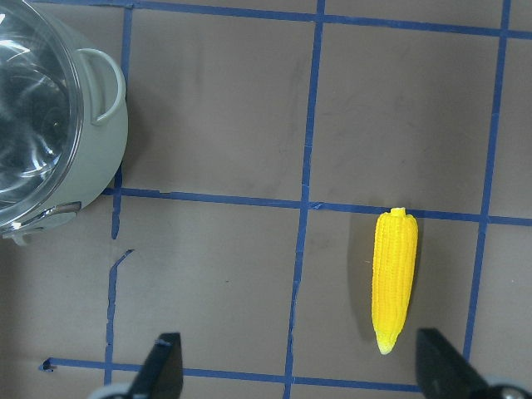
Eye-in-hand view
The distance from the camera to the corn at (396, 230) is 0.457 meters.
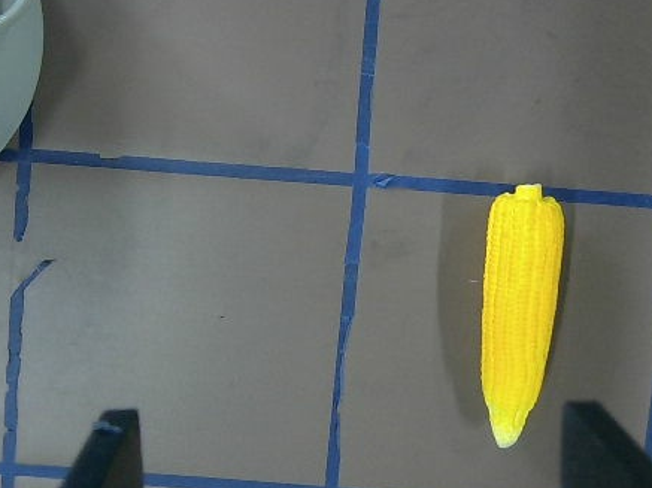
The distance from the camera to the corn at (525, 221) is 0.457 meters.
